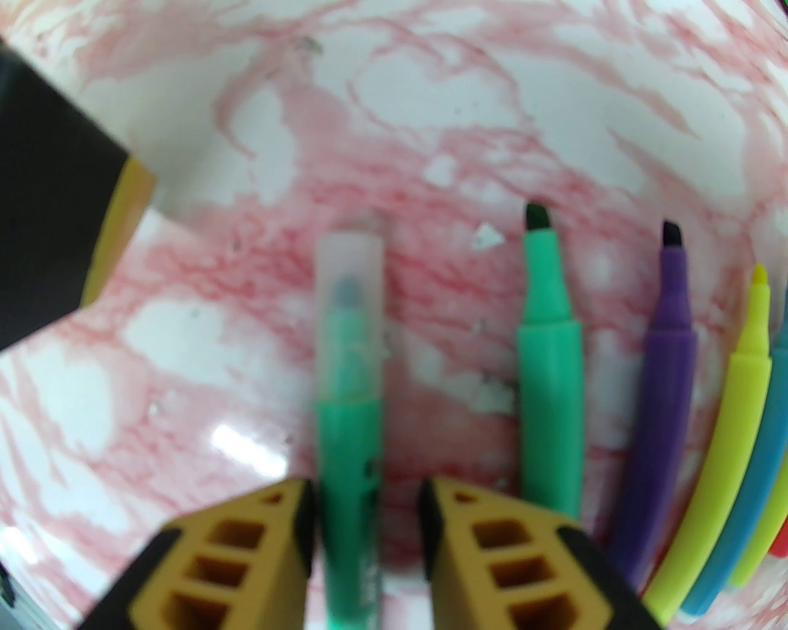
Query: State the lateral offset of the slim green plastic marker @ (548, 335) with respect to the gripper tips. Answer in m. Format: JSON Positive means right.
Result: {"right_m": 0.034}
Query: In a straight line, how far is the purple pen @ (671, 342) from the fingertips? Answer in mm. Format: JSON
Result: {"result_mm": 79}
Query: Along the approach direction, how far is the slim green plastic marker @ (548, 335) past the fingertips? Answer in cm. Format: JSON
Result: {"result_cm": 0.8}
